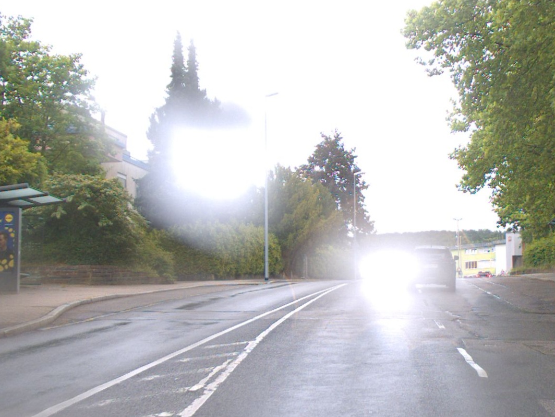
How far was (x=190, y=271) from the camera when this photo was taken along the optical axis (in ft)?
147

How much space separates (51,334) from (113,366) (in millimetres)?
4722

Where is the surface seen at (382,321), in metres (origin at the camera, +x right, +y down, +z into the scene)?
(2.12, 2.19, 16.95)

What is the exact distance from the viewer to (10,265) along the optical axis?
985 inches

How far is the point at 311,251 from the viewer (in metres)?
68.8

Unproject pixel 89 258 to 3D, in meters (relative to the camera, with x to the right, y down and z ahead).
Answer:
(-7.36, 1.89, 33.98)

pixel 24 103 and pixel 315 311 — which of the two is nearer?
pixel 315 311

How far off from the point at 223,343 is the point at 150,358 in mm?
2017

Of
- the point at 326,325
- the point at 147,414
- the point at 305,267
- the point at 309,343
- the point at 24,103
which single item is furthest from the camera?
the point at 305,267

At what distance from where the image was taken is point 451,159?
3929cm

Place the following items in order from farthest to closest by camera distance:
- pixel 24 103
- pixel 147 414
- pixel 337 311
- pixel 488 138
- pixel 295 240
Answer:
pixel 295 240 → pixel 24 103 → pixel 488 138 → pixel 337 311 → pixel 147 414

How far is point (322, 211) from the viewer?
66597mm

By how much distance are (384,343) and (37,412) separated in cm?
658

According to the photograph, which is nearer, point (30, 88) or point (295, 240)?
point (30, 88)

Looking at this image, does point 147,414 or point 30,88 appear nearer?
point 147,414

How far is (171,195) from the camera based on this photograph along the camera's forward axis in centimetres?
4640

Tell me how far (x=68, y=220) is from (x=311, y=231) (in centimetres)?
2820

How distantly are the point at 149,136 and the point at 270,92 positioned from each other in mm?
16862

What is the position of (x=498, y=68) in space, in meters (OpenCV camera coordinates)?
(6.69, -4.03, 25.13)

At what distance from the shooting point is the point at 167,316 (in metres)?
19.5

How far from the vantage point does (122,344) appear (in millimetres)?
13837

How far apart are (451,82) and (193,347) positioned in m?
17.6

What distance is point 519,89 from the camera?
26.4 metres
